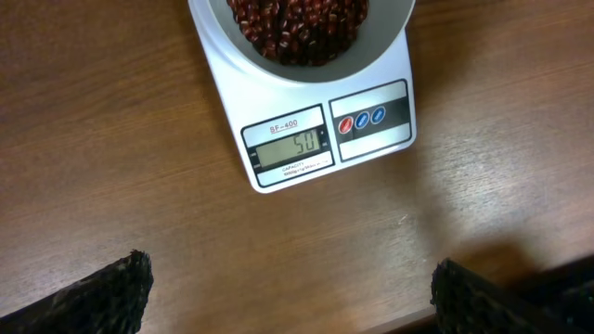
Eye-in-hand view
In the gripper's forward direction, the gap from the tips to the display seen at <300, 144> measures 16 centimeters.
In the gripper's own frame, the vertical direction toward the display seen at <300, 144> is down.
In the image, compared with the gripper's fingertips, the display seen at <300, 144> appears higher.
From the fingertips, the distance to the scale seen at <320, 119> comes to 17 centimeters.
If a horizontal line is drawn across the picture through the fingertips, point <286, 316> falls below it.
